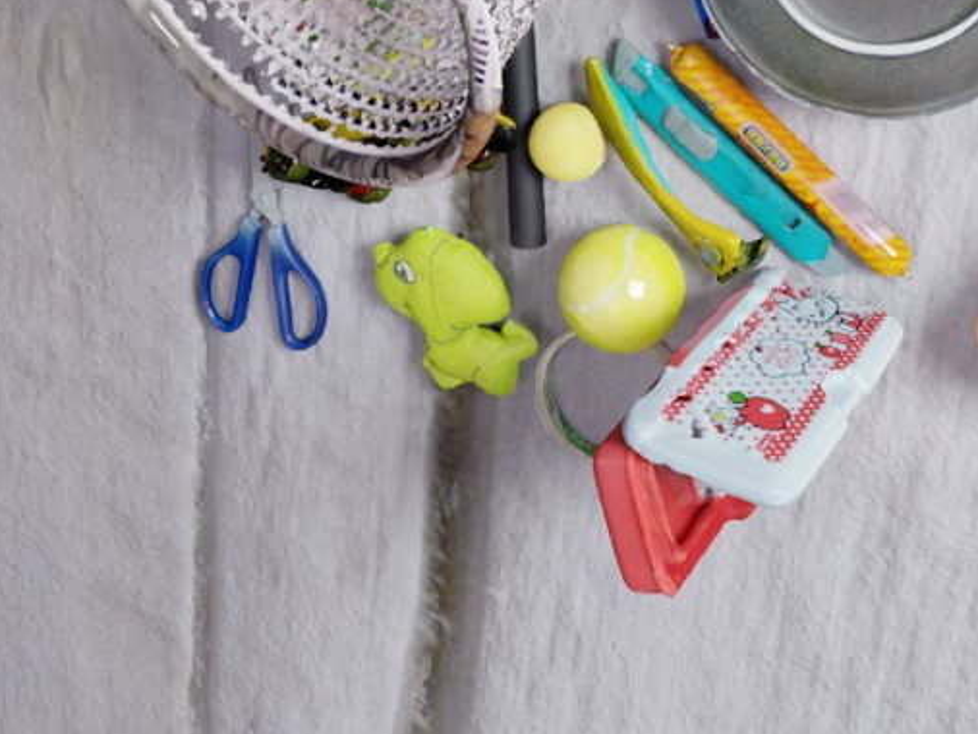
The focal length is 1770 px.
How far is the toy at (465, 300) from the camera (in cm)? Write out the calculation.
Opposite edges: (408, 233), (508, 395)
Physical span ≈ 10.4 cm
Span in the image = √((508 − 408)² + (395 − 233)²) = 190 px
Distance = focal length × physical span / span in the image = 1770 × 10.4 / 190 = 96.9 cm
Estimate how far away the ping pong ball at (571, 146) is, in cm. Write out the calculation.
Opposite edges: (566, 102), (566, 182)
Physical span ≈ 4.1 cm
Span in the image = 182 − 102 = 80 px
Distance = focal length × physical span / span in the image = 1770 × 4.1 / 80 = 90.7 cm
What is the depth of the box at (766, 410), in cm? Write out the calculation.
Opposite edges: (860, 303), (628, 587)
Physical span ≈ 16.8 cm
Span in the image = √((860 − 628)² + (587 − 303)²) = 367 px
Distance = focal length × physical span / span in the image = 1770 × 16.8 / 367 = 81.0 cm
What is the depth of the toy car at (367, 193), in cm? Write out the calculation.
Opposite edges: (260, 171), (520, 136)
Physical span ≈ 13.7 cm
Span in the image = √((520 − 260)² + (171 − 136)²) = 262 px
Distance = focal length × physical span / span in the image = 1770 × 13.7 / 262 = 92.6 cm
